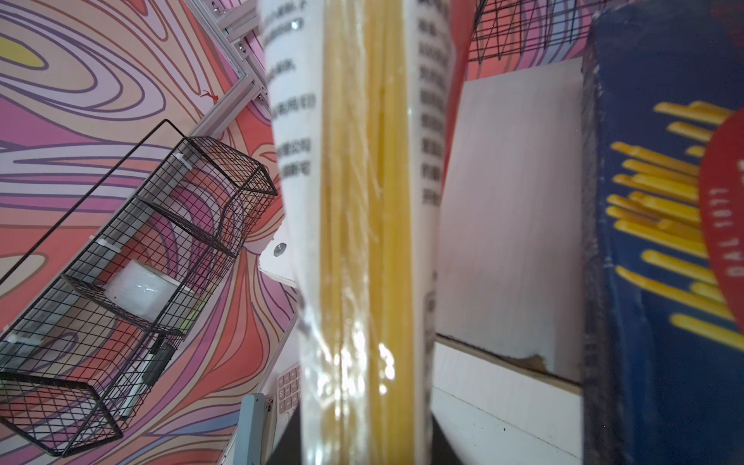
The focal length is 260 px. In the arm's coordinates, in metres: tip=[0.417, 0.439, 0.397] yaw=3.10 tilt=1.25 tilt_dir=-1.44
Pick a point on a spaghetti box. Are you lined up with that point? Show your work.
Spaghetti box: pixel (663, 241)
Where the gripper would land, going straight down: (387, 399)
Error right in the picture: about 0.103 m
Error up in the picture: about 0.022 m
Picture right, in the arm's axes = (cos(yaw), sin(yaw)) = (cos(3.10), sin(3.10)) = (-0.999, 0.042)
Picture up, in the arm's axes = (-sin(yaw), cos(yaw)) = (-0.042, -0.999)
Move = error right * picture right + error up * picture up = 0.103 * (-0.999, 0.042) + 0.022 * (-0.042, -0.999) = (-0.104, -0.018) m
Goal = tip + move = (0.417, 0.439) + (-0.104, -0.018) = (0.313, 0.421) m
Length of the move = sqrt((-0.104)^2 + (-0.018)^2) = 0.106 m
Lined up (within 0.02 m)? 0.106 >= 0.02, so no
